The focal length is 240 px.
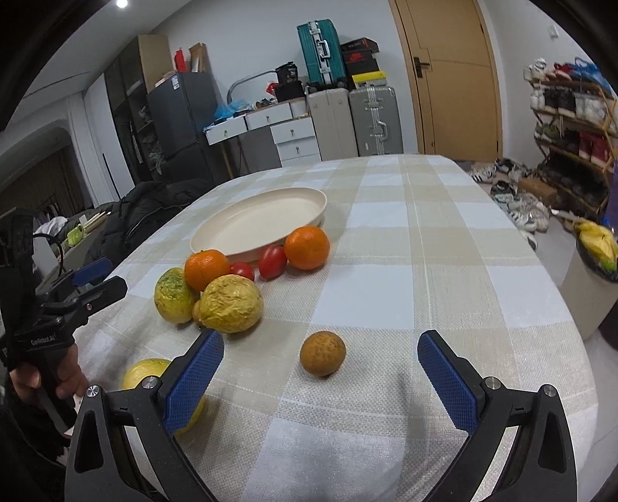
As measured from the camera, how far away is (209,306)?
15.6 centimetres

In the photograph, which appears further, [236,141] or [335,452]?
[236,141]

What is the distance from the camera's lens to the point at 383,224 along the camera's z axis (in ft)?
0.899

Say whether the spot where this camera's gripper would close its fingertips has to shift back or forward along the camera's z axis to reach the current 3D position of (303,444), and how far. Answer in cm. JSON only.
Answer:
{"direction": "back", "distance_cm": 2.5}

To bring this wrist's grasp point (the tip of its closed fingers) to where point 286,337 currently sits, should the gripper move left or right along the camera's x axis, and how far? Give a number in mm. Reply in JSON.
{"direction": "left", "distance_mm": 26}

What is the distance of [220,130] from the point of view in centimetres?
171.9

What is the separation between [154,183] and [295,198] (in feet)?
2.628

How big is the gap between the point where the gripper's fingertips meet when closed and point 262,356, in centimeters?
5.9

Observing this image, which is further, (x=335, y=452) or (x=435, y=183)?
(x=435, y=183)

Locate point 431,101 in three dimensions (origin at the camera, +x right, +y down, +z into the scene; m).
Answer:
(1.036, -1.540, 1.628)

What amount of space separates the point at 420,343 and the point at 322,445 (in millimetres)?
76

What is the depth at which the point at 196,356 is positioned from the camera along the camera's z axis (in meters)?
0.082

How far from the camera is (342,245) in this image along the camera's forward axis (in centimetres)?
25.5

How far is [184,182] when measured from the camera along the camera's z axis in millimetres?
940

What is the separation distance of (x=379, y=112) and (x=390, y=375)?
178.5 cm

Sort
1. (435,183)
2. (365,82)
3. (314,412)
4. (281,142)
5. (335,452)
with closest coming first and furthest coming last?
(335,452) → (314,412) → (435,183) → (365,82) → (281,142)

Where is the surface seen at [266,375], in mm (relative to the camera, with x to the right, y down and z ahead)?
(-36, 73, 145)

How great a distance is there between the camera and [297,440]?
0.106 m

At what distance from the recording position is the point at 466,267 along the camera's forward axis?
18.8cm

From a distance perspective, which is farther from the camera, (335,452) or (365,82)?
(365,82)

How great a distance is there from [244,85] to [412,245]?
8.018 feet

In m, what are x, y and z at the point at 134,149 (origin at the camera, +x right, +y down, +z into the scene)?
(-2.234, -1.425, 1.937)

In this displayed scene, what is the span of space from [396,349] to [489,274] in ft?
0.380

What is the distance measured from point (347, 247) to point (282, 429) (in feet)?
0.610

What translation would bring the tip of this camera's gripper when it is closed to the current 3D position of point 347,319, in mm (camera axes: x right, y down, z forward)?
(19, 2, 44)

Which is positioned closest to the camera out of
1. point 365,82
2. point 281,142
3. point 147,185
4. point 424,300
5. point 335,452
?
point 335,452

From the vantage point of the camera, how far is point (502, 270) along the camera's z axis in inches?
6.74
